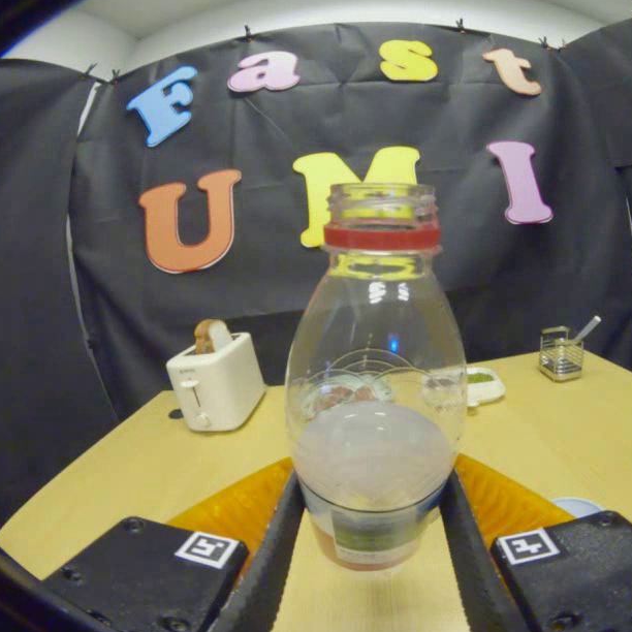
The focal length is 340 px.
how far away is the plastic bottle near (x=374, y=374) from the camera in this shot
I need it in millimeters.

about 89 mm

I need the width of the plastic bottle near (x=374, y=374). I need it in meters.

about 0.055 m

